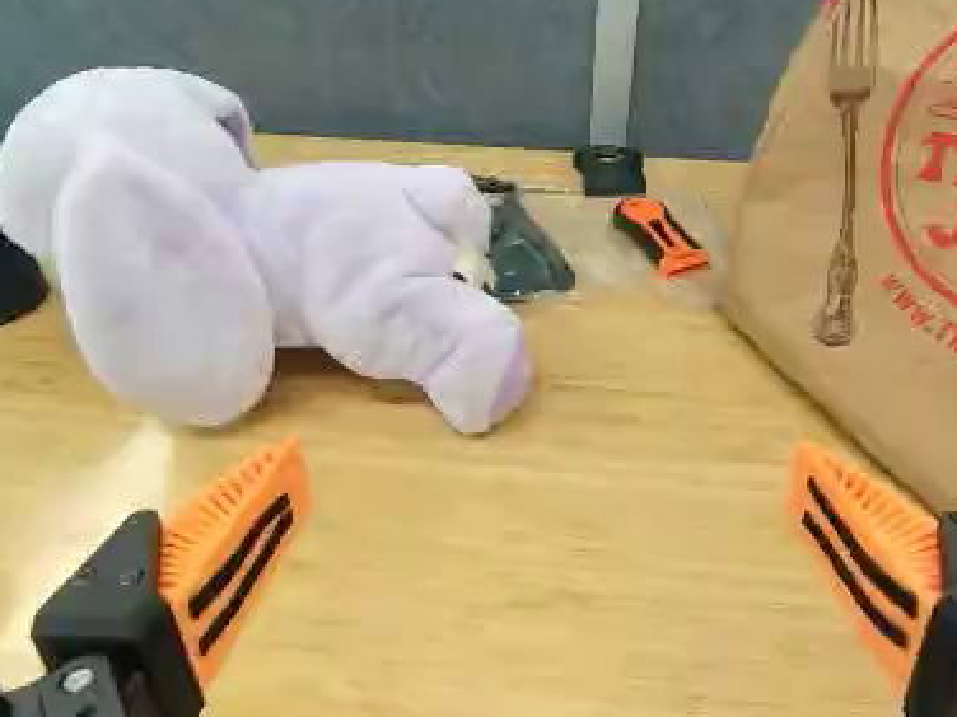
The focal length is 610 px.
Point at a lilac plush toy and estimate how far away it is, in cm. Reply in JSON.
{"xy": [199, 260], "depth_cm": 30.8}
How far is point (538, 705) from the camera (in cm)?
25.8
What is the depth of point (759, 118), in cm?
66.3
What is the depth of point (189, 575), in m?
0.12
